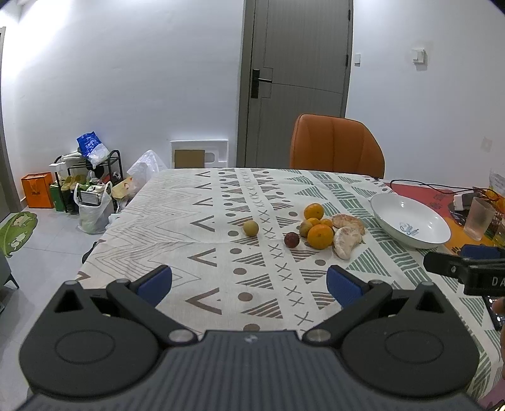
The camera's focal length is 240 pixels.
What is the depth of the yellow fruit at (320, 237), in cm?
38.4
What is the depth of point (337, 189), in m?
0.57
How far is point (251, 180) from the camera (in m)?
0.60
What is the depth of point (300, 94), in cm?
165.2
